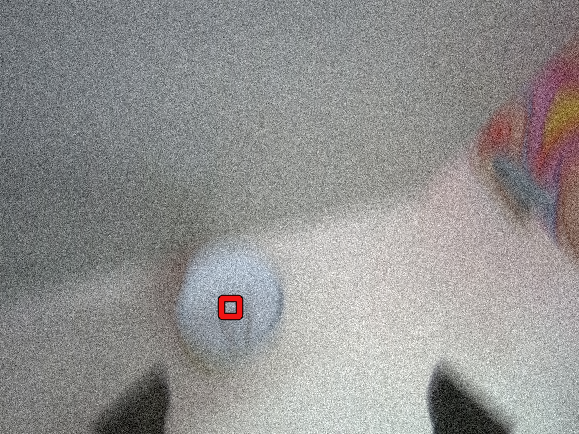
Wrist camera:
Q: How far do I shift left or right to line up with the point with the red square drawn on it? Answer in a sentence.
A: The lateral offset of the point with the red square drawn on it from the gripper fingertips is 4.6 cm left.
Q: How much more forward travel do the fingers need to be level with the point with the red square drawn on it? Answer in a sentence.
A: The forward offset of the point with the red square drawn on it from the gripper's fingertips along the gripper's axis is 8.8 cm.
